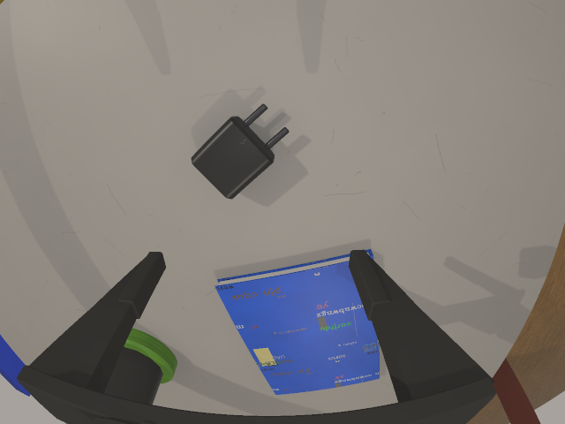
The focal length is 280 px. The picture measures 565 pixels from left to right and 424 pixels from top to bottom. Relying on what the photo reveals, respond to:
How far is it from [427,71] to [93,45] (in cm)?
23.4

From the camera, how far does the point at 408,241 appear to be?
0.200 metres

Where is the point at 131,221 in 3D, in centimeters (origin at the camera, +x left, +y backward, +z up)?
(12.1, -19.9, -0.7)

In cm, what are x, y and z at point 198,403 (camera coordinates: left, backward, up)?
(12.4, -32.5, -28.0)

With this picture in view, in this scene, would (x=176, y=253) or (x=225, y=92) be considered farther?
(x=176, y=253)

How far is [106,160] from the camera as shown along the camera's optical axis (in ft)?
0.585

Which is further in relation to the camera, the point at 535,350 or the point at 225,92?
the point at 535,350

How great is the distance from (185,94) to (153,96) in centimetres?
2.4

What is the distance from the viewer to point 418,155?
6.77 inches

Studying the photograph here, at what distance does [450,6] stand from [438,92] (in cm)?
6.5

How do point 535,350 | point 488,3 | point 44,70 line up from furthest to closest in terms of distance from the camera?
point 535,350 > point 44,70 > point 488,3

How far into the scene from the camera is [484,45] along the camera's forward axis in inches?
5.27

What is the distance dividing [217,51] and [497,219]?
25.4 cm

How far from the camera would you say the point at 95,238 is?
0.682 ft

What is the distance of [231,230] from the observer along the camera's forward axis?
200mm

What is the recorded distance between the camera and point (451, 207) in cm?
18.7

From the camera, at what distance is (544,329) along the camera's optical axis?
4.201 ft
